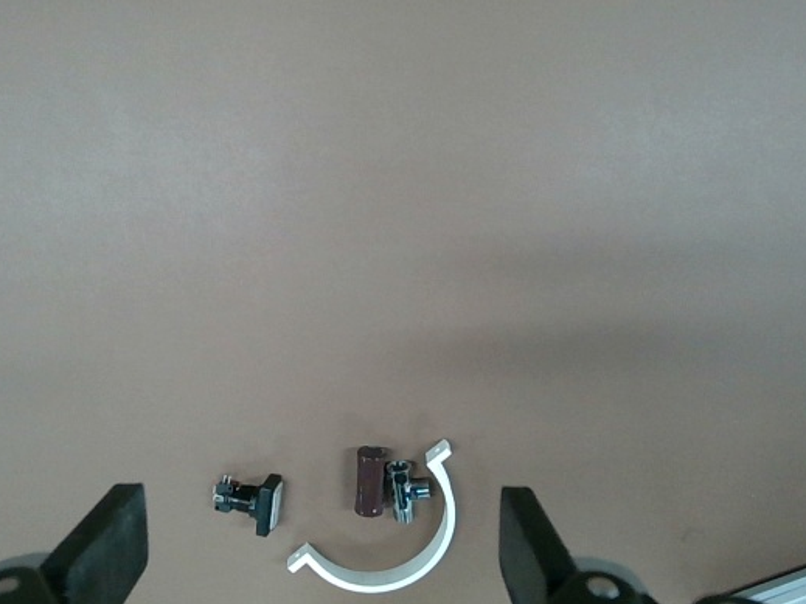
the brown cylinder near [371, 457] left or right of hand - right
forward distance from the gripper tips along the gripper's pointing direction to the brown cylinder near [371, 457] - 398 millimeters
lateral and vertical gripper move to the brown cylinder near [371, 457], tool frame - 20 millimeters right, then 130 millimeters down
